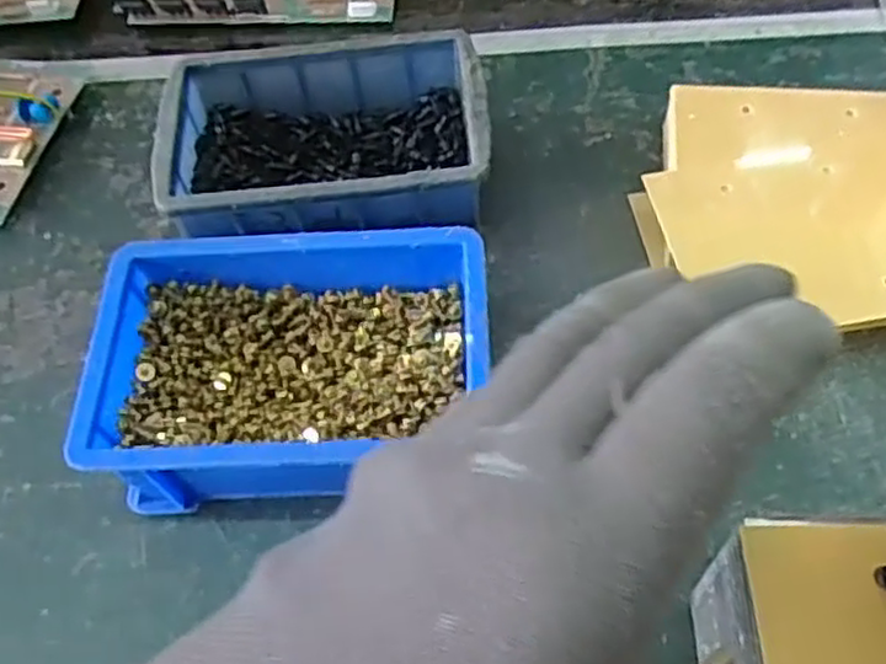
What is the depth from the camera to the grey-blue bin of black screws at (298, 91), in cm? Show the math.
Edge pixels: (151, 144), (490, 131)
Real size across the view ≈ 15.8 cm
Size in pixels = √((490 − 151)² + (144 − 131)²) = 339 px
Focal length ≈ 830 px
Depth = focal length × real size ÷ size in pixels = 830 × 15.8 ÷ 339 = 38.7 cm
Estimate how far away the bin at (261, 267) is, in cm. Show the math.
Edge pixels: (80, 381), (490, 360)
Real size across the view ≈ 16.1 cm
Size in pixels = √((490 − 80)² + (381 − 360)²) = 411 px
Depth = focal length × real size ÷ size in pixels = 830 × 16.1 ÷ 411 = 32.5 cm
